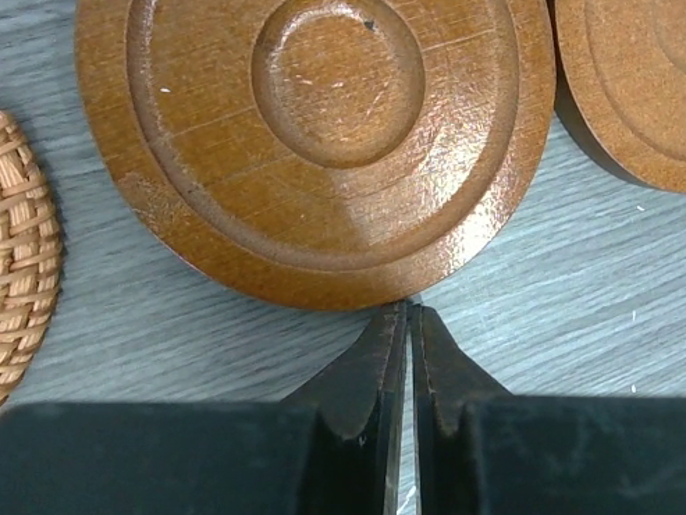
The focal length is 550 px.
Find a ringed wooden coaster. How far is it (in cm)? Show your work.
Location: (319, 91)
Opposite edges: (88, 111), (551, 111)
Apparent size = 551 - 88 = 463 px
Physical size ≈ 10.6 cm
Distance = focal length · physical size / apparent size = 550 · 10.6 / 463 = 12.6 cm
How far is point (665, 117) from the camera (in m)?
0.158
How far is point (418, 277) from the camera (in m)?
0.139
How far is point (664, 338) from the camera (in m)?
0.187
